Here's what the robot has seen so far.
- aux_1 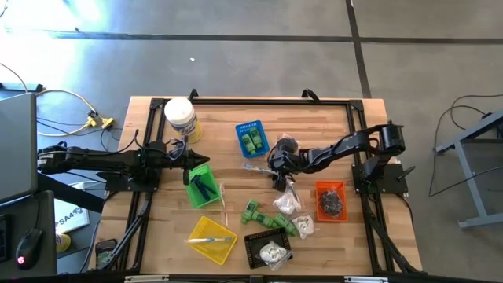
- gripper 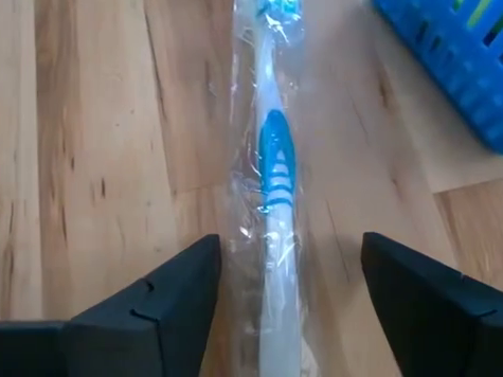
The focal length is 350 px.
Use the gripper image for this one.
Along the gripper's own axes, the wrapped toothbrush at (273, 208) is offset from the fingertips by 0.3 inches to the left, 0.6 inches up and 0.2 inches back.
